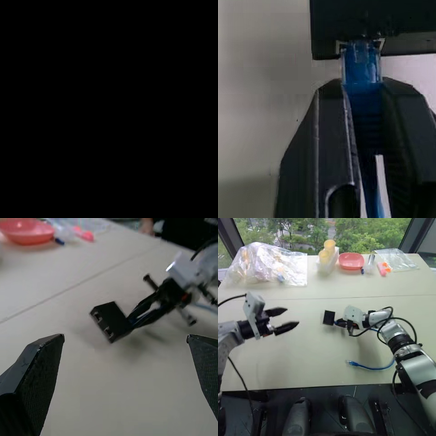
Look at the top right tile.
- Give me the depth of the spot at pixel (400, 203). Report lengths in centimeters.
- Approx. 7.0 centimeters.
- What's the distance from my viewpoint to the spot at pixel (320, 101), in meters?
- Approx. 0.083 meters.
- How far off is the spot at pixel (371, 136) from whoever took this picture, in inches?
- Approx. 3.5 inches.
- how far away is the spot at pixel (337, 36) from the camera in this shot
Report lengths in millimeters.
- Approx. 91 millimeters.
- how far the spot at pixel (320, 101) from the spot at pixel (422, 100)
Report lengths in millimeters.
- Approx. 24 millimeters.
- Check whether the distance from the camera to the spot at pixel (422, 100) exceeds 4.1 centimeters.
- Yes.
